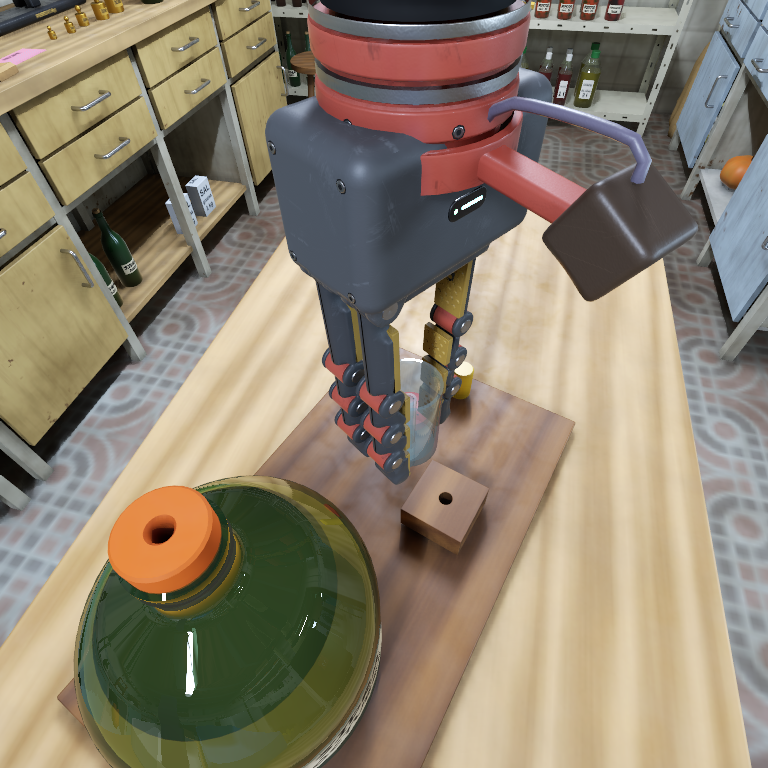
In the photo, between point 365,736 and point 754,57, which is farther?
point 754,57

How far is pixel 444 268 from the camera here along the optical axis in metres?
0.18

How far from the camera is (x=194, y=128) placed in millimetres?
2160

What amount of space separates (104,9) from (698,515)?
6.559ft

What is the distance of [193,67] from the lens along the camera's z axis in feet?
5.72

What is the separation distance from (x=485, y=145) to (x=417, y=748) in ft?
1.28

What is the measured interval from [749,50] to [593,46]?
110.7 centimetres

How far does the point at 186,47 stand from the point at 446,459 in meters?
1.82

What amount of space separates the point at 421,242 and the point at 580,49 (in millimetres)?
3656

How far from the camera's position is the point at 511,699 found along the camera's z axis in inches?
14.66

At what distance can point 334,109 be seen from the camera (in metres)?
0.14

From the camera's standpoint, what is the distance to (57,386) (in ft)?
4.67

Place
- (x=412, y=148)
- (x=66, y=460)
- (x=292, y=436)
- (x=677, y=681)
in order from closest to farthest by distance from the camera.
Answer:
(x=412, y=148), (x=677, y=681), (x=292, y=436), (x=66, y=460)

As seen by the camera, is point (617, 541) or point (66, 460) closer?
point (617, 541)

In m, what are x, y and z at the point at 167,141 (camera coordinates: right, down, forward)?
(-1.012, -1.134, 2.246)

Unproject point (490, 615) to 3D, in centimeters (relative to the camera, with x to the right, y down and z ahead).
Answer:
(9.1, 19.8, 41.2)

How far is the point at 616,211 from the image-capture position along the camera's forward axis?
112mm

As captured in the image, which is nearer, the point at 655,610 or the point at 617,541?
the point at 655,610

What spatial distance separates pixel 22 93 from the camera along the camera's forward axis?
115.7 cm

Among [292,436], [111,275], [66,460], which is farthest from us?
[111,275]

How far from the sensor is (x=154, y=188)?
230.2cm

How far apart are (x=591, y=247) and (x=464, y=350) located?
0.496ft

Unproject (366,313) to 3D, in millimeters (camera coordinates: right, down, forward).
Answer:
(-6, -25, 168)
